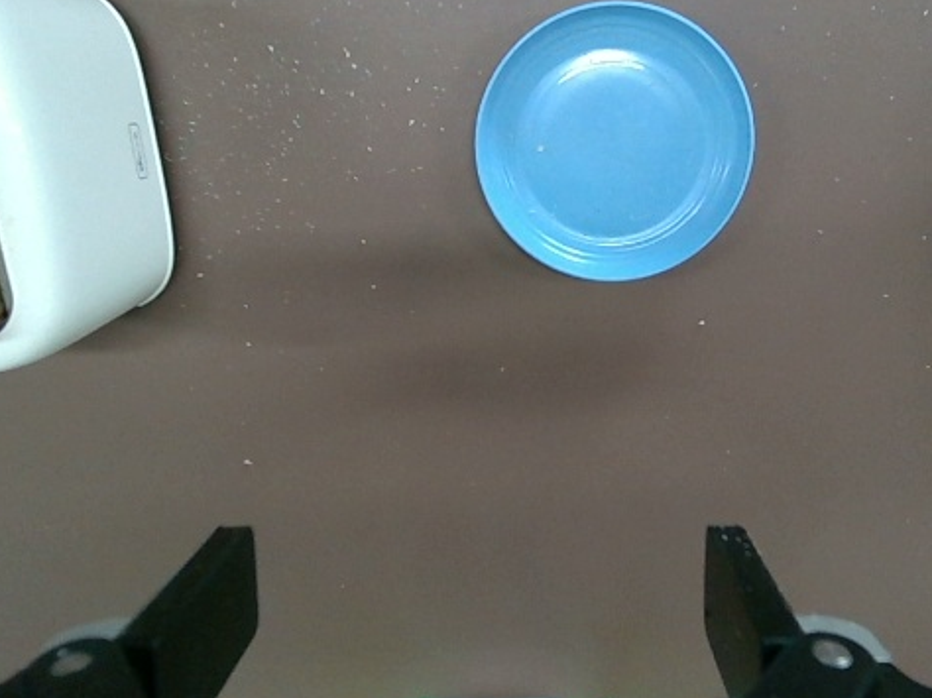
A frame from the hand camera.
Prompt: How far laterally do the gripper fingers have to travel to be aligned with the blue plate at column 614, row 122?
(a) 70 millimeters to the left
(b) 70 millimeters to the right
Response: b

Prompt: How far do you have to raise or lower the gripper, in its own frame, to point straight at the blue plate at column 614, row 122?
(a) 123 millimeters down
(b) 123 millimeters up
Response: b

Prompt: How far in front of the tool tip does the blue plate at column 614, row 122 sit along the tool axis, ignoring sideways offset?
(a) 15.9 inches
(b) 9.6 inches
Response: a

